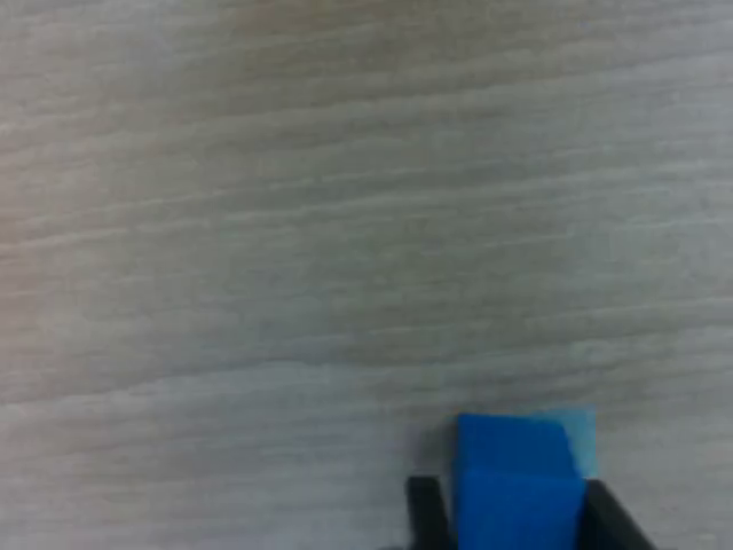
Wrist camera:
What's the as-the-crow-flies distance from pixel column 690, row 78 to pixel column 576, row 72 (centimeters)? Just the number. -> 2.3
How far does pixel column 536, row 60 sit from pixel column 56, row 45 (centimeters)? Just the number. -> 10.4
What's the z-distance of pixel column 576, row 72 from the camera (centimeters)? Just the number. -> 14.8
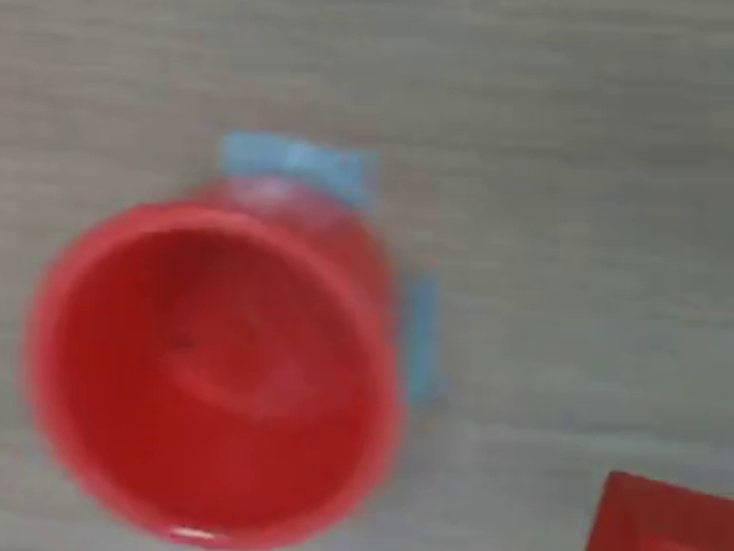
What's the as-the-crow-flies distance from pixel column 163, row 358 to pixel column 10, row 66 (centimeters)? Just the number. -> 9.7
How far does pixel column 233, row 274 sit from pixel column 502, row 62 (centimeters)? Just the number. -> 10.3
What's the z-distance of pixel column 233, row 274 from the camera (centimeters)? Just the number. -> 35.4
